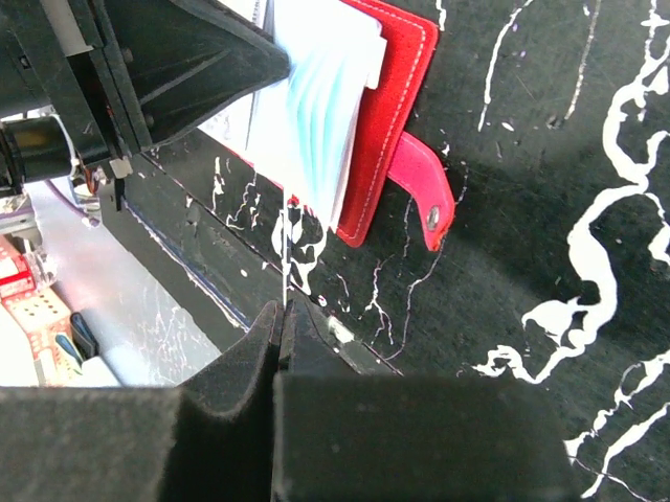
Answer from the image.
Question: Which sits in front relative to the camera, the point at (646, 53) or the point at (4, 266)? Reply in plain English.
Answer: The point at (646, 53) sits closer.

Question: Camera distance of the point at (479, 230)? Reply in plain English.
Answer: Looks like 18.2 centimeters.

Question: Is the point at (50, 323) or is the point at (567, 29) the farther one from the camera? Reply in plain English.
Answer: The point at (50, 323) is further away.

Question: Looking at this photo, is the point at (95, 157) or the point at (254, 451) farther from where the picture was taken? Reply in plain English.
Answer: Farther: the point at (95, 157)

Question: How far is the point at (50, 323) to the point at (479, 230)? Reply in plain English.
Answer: Estimated: 77.1 centimeters.

